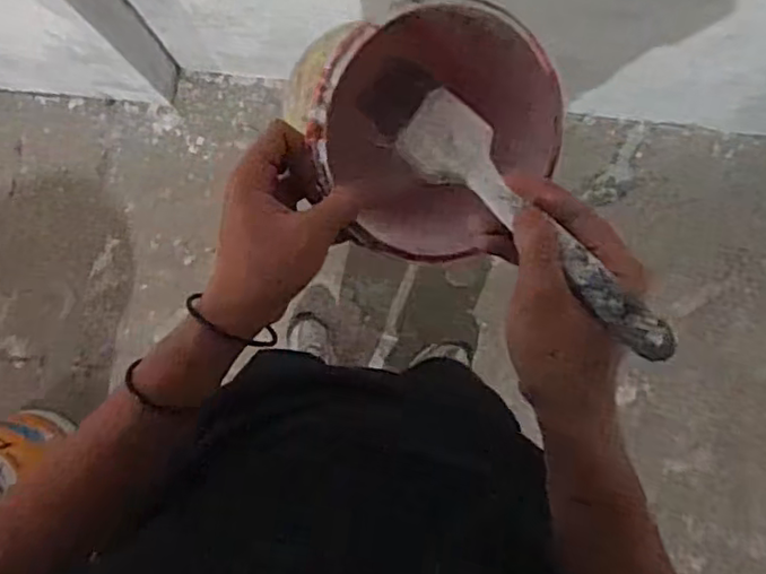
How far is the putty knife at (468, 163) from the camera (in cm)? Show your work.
Edge pixels: (410, 117), (675, 338)
Physical size across the line of sight ≈ 19.8 cm
Apparent size = √((675 − 410)² + (338 − 117)²) = 345 px
Focal length ≈ 700 px
Depth = focal length × physical size / apparent size = 700 × 19.8 / 345 = 40.2 cm
